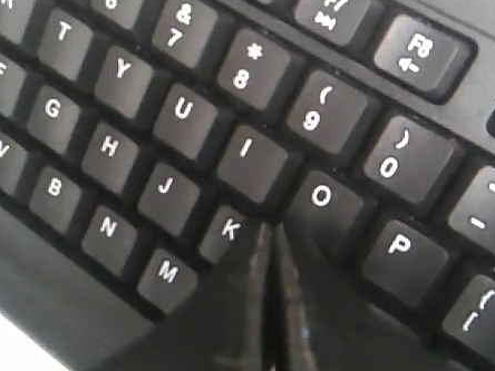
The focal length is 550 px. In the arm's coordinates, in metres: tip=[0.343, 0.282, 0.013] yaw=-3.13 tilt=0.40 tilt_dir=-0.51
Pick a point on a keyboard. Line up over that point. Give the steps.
Keyboard: pixel (148, 71)
Spot straight below the gripper: (280, 279)
Error right in the image ~ -0.035 m
Error up in the image ~ 0.045 m
Image right, in the arm's axes = (cos(yaw), sin(yaw)) = (cos(-3.13), sin(-3.13)) = (-1.000, -0.012)
Image up, in the arm's axes = (-sin(yaw), cos(yaw)) = (0.012, -1.000)
Move = error right * image right + error up * image up = -0.035 * (-1.000, -0.012) + 0.045 * (0.012, -1.000) = (0.036, -0.045) m
Target = tip + move = (0.343, 0.282) + (0.036, -0.045) = (0.379, 0.237) m
Distance to move = sqrt(0.036**2 + (-0.045)**2) = 0.058 m
Already lined up (within 0.02 m)? 0.058 >= 0.02, so no
